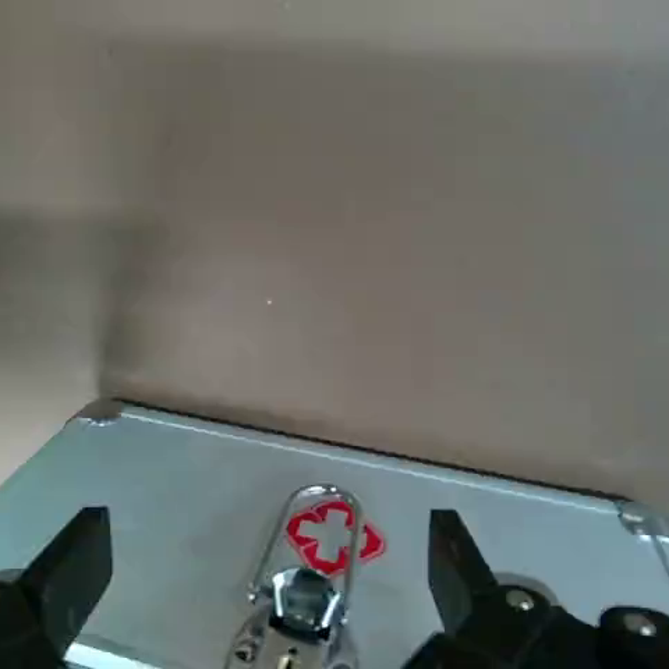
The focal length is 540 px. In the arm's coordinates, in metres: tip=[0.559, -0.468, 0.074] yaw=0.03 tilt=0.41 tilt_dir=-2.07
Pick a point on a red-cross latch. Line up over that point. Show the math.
Red-cross latch: pixel (325, 535)
Spot straight below the gripper: (324, 380)
Offset right in the picture ~ 0.011 m
Offset up in the picture ~ -0.026 m
Picture right, in the arm's axes = (cos(yaw), sin(yaw)) = (cos(0.03), sin(0.03)) = (1.000, 0.030)
Picture up, in the arm's axes = (-sin(yaw), cos(yaw)) = (-0.030, 1.000)
Move = offset right * picture right + offset up * picture up = 0.011 * (1.000, 0.030) + (-0.026) * (-0.030, 1.000) = (0.012, -0.026) m
Goal = tip + move = (0.559, -0.468) + (0.012, -0.026) = (0.571, -0.494) m
Distance to move = sqrt(0.012**2 + (-0.026)**2) = 0.029 m
Already lined up (within 0.02 m)? 0.029 >= 0.02, so no
